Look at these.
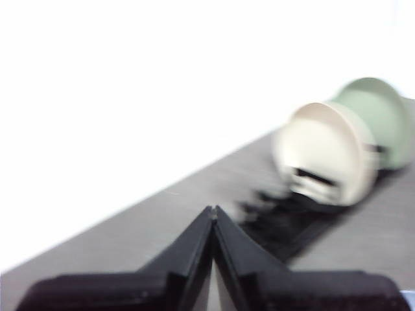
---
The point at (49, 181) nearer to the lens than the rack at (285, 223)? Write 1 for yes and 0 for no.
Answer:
0
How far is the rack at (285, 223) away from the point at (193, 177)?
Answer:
approximately 0.337 meters
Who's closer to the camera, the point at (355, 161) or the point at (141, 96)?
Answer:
the point at (355, 161)
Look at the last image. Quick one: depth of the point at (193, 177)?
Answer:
approximately 0.815 meters
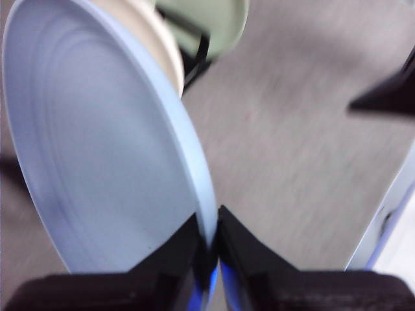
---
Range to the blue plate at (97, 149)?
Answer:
approximately 0.179 meters
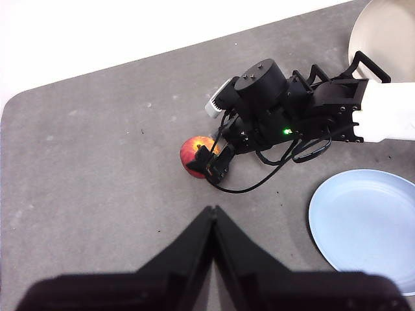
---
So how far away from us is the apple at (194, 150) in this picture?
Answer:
approximately 0.518 meters
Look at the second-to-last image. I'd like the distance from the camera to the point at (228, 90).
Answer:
approximately 0.528 meters
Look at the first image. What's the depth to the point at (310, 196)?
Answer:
approximately 0.583 meters
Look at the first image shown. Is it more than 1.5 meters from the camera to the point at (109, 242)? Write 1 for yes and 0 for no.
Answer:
0
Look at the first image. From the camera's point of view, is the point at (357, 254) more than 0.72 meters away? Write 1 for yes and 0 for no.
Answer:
0
